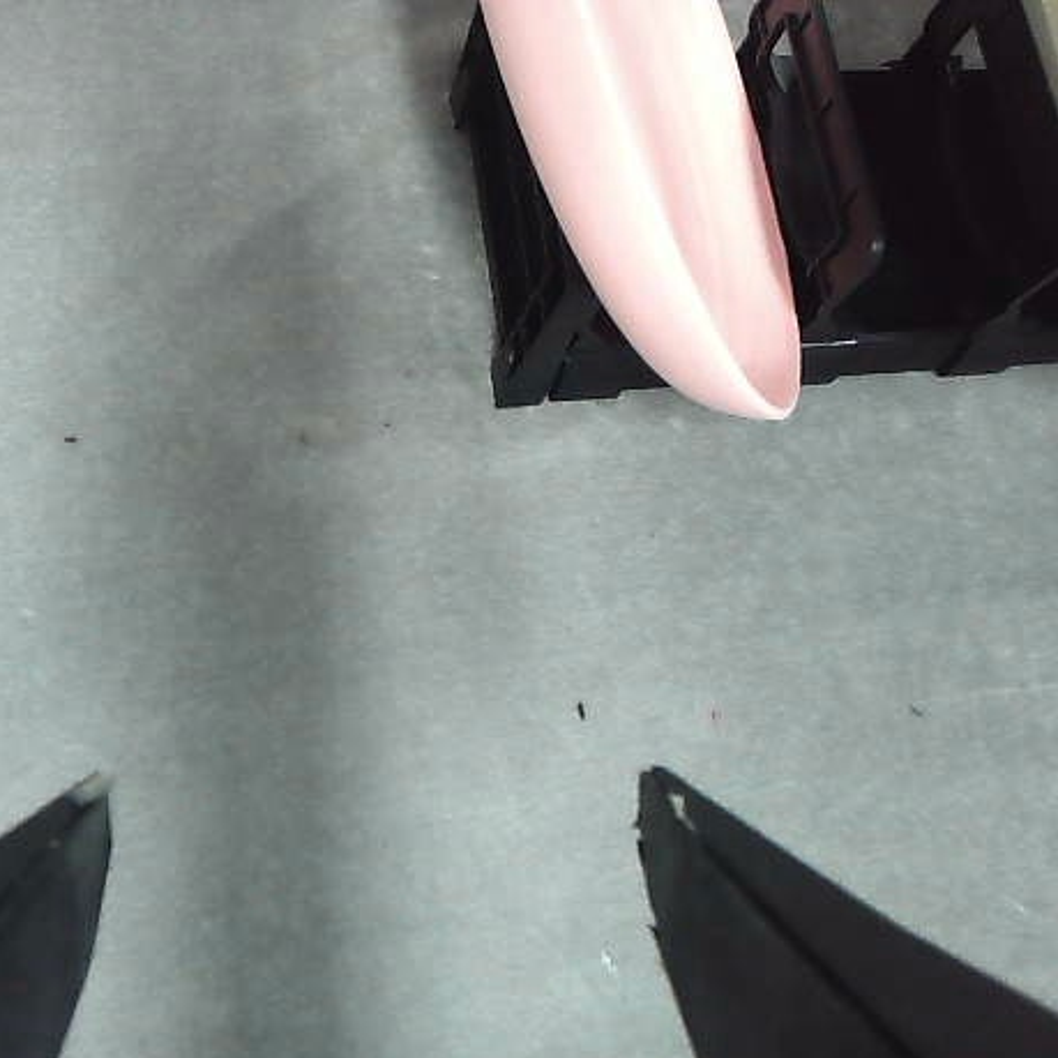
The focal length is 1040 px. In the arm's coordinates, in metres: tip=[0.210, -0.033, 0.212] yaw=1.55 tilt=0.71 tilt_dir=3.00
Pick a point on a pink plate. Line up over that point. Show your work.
Pink plate: at (628, 97)
Spot straight below the gripper: (315, 879)
Gap right in the image ≈ 0.058 m
Gap up in the image ≈ 0.152 m
Image right, in the arm's axes = (cos(yaw), sin(yaw)) = (cos(1.55), sin(1.55)) = (0.021, 1.000)
Image up, in the arm's axes = (-sin(yaw), cos(yaw)) = (-1.000, 0.021)
Move = gap right * image right + gap up * image up = 0.058 * (0.021, 1.000) + 0.152 * (-1.000, 0.021) = (-0.151, 0.061) m
Target = tip + move = (0.210, -0.033) + (-0.151, 0.061) = (0.059, 0.028) m
Distance to move = sqrt((-0.151)^2 + 0.061^2) = 0.163 m
Lined up before moving (within 0.02 m)? 0.163 >= 0.02, so no
